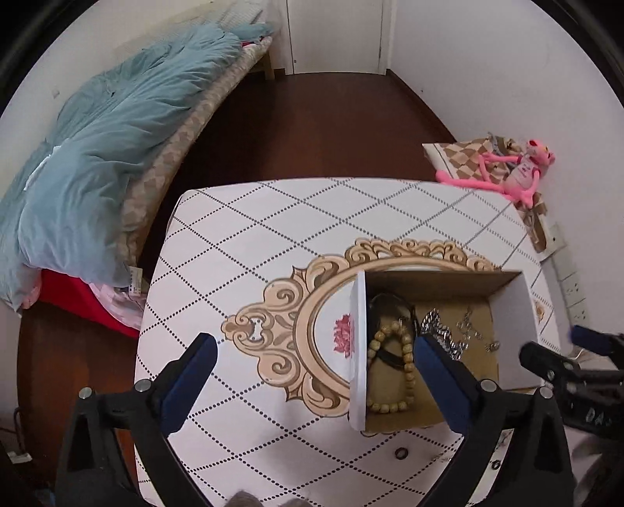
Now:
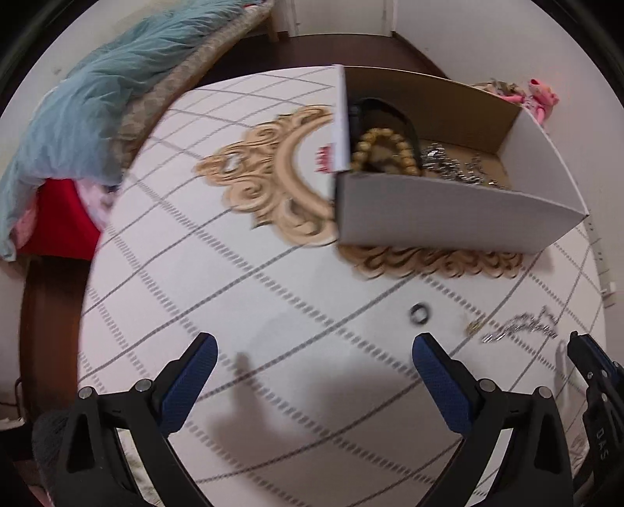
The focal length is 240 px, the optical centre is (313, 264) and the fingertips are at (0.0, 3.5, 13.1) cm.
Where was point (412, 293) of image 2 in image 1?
[396, 442]
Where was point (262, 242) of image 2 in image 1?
[293, 412]
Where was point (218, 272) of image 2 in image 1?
[262, 432]
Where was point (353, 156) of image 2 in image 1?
[367, 356]
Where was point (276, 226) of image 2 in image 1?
[302, 401]
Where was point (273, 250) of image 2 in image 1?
[302, 419]
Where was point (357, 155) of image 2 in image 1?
[370, 353]
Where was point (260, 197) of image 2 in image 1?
[287, 374]
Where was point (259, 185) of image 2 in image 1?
[285, 361]
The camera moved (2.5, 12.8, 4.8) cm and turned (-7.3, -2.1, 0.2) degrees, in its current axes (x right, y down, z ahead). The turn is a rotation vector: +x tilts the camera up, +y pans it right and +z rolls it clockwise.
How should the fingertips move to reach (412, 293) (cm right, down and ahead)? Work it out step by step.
Match in image 1: (396, 442)
Lens distortion: too large to triangulate
Estimated depth ≈ 14.1 cm
Right of the camera ≈ 6.2 cm
Down from the camera ≈ 1.8 cm
From the fingertips = (right, down, depth) - fingertips = (6.2, 1.8, 14.1) - (0.0, 3.5, 13.1) = (6.2, -1.7, 1.0) cm
Between the fingers? no
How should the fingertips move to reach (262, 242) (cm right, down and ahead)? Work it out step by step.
Match in image 1: (293, 412)
Lens distortion: too large to triangulate
Estimated depth ≈ 16.1 cm
Right of the camera = (x - centre x) × depth / focal length = (262 - 313) × 16.1 / 240 = -3.4 cm
Down from the camera = (y - centre y) × depth / focal length = (242 - 264) × 16.1 / 240 = -1.5 cm
From the fingertips = (right, down, depth) - fingertips = (-3.4, -1.5, 16.1) - (0.0, 3.5, 13.1) = (-3.4, -5.0, 3.0) cm
Between the fingers? no
